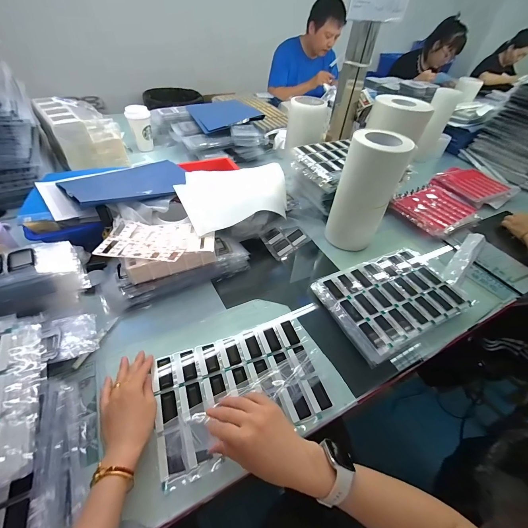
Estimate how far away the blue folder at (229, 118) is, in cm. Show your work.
Edge pixels: (194, 120), (261, 112)
Real size ≈ 27.4 cm
Apparent size = √((261 − 194)² + (120 − 112)²) = 67 px
Focal length ≈ 250 px
Distance from the camera = focal length × real size / apparent size = 250 × 27.4 / 67 = 102.2 cm
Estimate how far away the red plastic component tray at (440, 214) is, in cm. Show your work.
Edge pixels: (390, 204), (479, 218)
Real size ≈ 29.9 cm
Apparent size = √((479 − 390)² + (218 − 204)²) = 90 px
Distance from the camera = focal length × real size / apparent size = 250 × 29.9 / 90 = 83.1 cm
